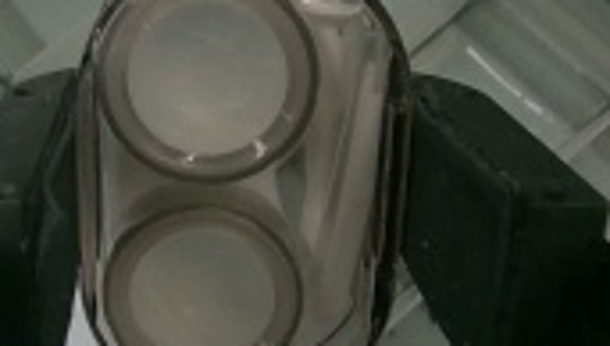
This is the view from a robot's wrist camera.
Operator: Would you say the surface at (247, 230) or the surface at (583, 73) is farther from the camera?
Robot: the surface at (583, 73)
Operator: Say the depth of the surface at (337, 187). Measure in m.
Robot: 0.086 metres
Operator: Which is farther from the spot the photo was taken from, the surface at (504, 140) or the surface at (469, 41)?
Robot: the surface at (469, 41)
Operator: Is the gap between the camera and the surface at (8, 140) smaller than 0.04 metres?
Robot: nope
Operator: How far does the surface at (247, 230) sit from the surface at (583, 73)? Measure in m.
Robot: 0.170 metres
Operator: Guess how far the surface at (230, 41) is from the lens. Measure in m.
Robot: 0.078 metres
